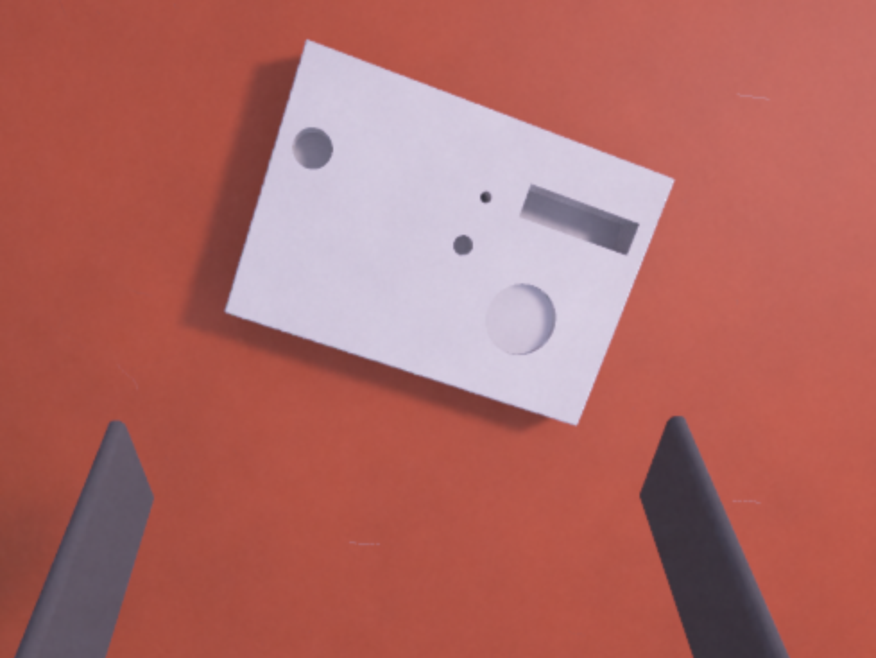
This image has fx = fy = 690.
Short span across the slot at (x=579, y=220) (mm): 12
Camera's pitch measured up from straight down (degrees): 12
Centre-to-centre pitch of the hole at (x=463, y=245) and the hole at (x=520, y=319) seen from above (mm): 34
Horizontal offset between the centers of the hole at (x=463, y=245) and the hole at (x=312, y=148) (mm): 62
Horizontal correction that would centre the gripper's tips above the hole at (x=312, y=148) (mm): 72
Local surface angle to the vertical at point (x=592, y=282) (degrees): 90
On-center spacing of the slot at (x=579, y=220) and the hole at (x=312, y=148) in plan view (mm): 97
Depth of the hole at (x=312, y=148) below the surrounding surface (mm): 11
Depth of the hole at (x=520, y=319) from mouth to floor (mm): 4
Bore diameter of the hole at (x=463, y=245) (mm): 7
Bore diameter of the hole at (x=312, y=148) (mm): 14
